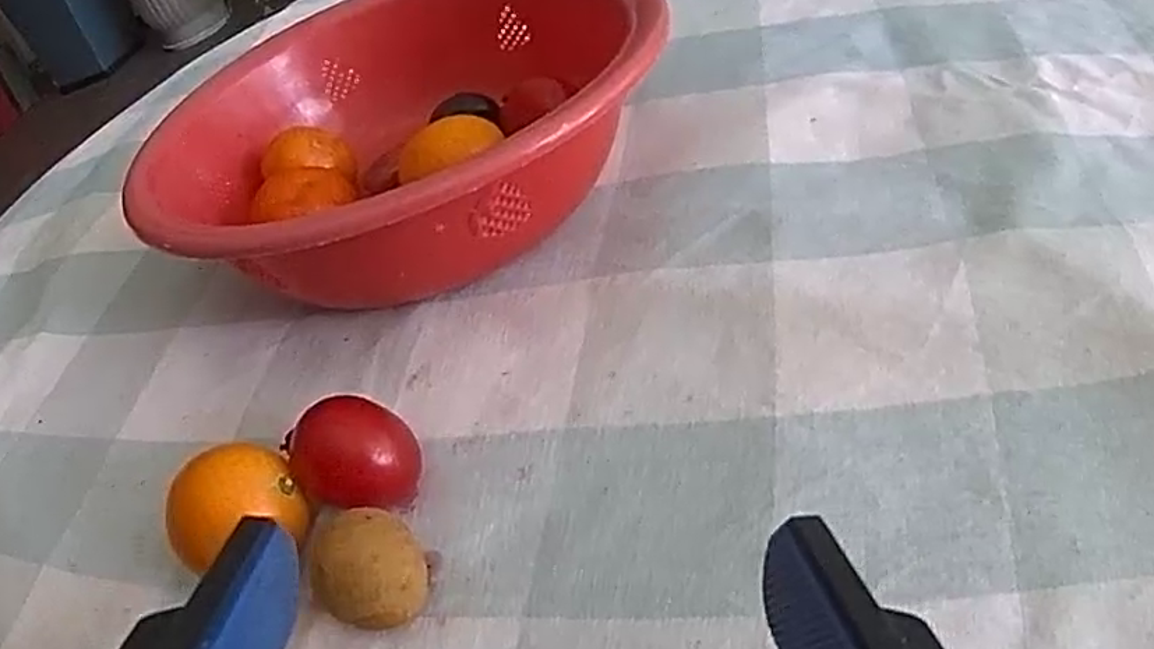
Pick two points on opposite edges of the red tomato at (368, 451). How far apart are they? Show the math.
Physical span ≈ 3.4 cm
Edges: (285, 451), (420, 451)
Apparent span = 420 − 285 = 135 px
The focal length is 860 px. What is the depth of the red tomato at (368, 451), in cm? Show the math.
Depth = focal length × physical span ÷ apparent span = 860 × 3.4 ÷ 135 = 21.7 cm
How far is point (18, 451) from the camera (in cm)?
28.1
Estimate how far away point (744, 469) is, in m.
0.192
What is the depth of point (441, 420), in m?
0.234
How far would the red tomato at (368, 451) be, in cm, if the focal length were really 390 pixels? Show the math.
Depth = focal length × physical span ÷ apparent span = 390 × 3.4 ÷ 135 = 9.8 cm
